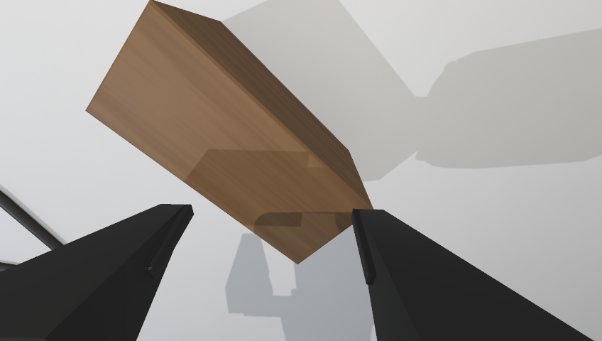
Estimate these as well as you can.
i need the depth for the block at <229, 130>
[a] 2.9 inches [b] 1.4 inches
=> a
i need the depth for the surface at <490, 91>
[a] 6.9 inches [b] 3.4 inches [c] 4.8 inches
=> c
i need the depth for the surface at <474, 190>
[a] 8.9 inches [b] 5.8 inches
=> b
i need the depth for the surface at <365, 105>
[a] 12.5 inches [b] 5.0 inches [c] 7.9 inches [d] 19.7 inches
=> b
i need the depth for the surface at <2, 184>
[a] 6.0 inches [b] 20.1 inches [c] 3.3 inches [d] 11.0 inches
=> a
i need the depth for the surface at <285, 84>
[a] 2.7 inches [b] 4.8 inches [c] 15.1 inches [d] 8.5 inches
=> b
